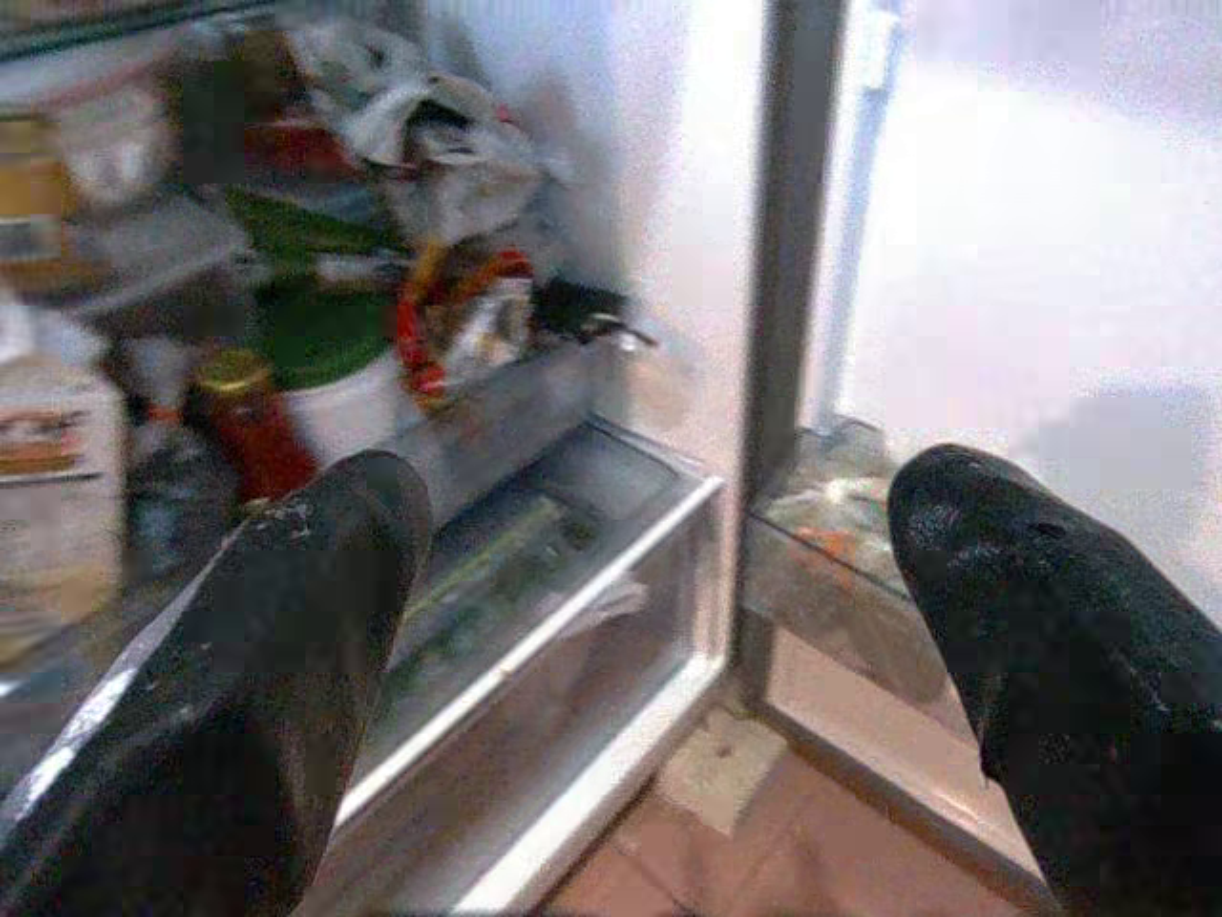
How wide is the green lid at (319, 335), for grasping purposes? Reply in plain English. Around 7.4 centimetres, I'd say.
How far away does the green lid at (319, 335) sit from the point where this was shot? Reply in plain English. Somewhere near 48.9 centimetres.
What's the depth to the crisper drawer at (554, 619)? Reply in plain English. Roughly 55.5 centimetres from the viewpoint.
